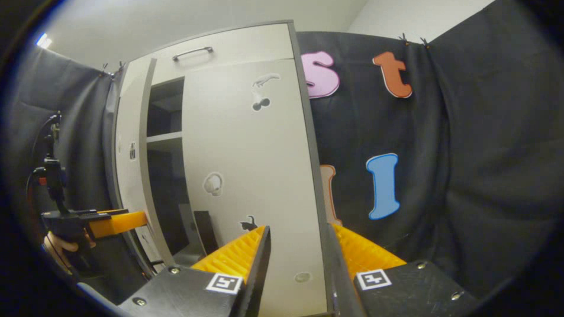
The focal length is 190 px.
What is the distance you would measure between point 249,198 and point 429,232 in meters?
0.926

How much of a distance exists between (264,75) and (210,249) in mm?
437

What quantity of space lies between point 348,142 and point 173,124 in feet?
2.267

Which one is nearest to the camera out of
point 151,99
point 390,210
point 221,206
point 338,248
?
point 338,248

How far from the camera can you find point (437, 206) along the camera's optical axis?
2.201ft

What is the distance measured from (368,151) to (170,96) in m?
0.724

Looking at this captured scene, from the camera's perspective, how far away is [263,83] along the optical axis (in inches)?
14.78

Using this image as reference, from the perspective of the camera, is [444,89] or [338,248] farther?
[444,89]

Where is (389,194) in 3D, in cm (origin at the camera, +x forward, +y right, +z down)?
(65.5, 41.6, 16.9)

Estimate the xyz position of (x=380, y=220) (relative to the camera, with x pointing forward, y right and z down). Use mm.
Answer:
(668, 395, 293)

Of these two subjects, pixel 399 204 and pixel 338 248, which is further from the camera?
pixel 399 204

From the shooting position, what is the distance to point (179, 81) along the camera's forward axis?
0.416 metres

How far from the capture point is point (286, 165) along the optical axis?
1.203 ft

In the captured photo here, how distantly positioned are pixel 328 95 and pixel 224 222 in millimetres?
604

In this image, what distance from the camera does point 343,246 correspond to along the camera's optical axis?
10.8 centimetres

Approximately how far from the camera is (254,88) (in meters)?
0.375

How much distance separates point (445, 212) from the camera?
2.188 ft

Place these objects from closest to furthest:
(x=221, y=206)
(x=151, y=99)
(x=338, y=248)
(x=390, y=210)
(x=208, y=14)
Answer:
(x=338, y=248), (x=221, y=206), (x=151, y=99), (x=390, y=210), (x=208, y=14)

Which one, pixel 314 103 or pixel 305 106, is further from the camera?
pixel 314 103

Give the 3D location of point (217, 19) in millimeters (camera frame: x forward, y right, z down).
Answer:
(1380, -702, -1579)

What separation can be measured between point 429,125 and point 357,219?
56.0 centimetres

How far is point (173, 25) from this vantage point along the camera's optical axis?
1.249m

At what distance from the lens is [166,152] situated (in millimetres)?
641
